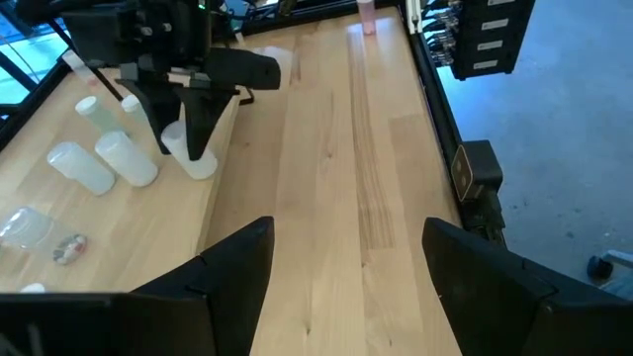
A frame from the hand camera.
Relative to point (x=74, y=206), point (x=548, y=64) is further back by 120.9 centimeters.
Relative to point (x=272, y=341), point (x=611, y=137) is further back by 97.7 centimeters.
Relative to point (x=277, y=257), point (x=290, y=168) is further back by 7.0 centimeters.
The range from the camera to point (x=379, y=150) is 38.5 centimeters.
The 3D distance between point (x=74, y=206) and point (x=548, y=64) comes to 196.4 centimeters.
